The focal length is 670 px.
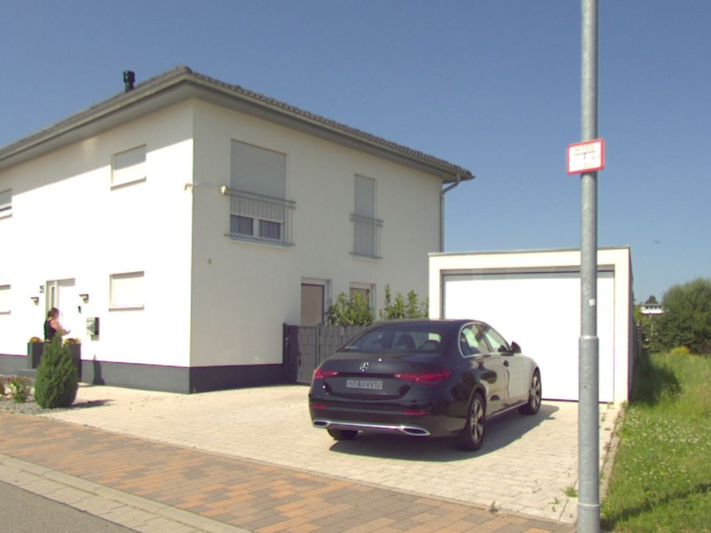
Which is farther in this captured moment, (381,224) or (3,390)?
(381,224)

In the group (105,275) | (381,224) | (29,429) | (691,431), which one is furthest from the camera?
(381,224)

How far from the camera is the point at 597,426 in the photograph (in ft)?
28.1

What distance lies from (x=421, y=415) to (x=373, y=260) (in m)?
10.7

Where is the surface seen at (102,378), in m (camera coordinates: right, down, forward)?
(-5.71, 2.44, 14.69)

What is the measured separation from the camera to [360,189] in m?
17.1

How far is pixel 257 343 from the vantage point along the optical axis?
1403cm

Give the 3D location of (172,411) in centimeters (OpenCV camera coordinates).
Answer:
(-292, 225, 1043)

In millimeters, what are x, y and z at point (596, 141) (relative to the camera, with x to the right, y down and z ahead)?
(1594, -801, 4594)

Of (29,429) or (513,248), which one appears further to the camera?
(513,248)

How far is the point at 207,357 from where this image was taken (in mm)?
12957

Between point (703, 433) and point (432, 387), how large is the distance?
13.1 feet

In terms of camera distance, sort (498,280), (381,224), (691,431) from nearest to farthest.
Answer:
(691,431) < (498,280) < (381,224)

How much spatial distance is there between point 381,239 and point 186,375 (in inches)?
269

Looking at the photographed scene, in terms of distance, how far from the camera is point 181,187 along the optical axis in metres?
12.9

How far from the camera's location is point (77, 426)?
9.19 meters

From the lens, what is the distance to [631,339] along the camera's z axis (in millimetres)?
10835

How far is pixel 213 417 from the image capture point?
389 inches

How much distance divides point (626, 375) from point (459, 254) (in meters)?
3.33

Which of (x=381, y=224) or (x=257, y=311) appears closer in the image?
(x=257, y=311)

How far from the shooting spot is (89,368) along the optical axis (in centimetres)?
1495

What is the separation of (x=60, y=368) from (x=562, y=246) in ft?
28.6

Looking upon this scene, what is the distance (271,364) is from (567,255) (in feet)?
21.4
